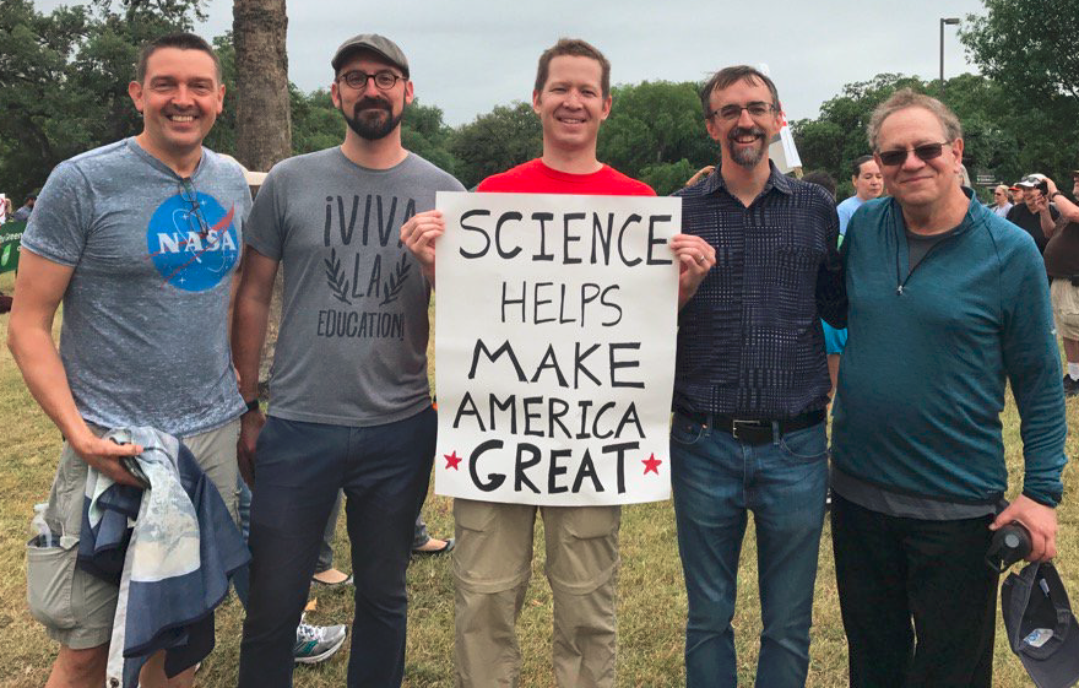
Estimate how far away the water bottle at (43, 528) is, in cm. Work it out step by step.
Endpoints: (36, 504), (44, 547)
True size: about 14.1 cm
Size in the image = sqrt((44 - 36)^2 + (547 - 504)^2) = 44 px
Focal length: about 820 px
Depth = focal length * true size / size in the image = 820 * 14.1 / 44 = 262.8 cm
